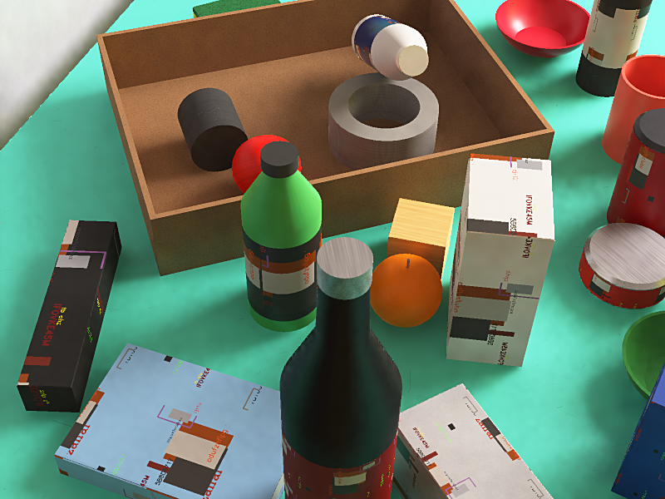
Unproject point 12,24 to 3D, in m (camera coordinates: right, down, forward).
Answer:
(-0.360, -0.253, 1.077)

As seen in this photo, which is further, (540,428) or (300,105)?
(300,105)

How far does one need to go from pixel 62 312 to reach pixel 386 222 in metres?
0.32

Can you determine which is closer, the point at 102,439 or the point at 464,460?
the point at 464,460

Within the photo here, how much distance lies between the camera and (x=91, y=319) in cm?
82.1

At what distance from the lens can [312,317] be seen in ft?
2.82

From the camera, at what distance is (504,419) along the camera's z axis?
0.80 m

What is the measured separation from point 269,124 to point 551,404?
1.455 ft

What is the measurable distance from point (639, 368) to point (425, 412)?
0.23 m

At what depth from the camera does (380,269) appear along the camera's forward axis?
0.84 metres

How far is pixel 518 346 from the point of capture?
0.81 m

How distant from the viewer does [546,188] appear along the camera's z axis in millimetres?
756

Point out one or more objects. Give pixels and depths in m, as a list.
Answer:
- can (624,265): 0.870 m

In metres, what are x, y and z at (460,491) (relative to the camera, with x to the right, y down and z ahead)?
(0.089, 0.167, 0.662)

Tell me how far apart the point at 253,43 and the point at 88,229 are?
33.8 centimetres

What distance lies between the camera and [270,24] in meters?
1.10

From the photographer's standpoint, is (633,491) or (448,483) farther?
(633,491)

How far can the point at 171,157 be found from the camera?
101.2 centimetres
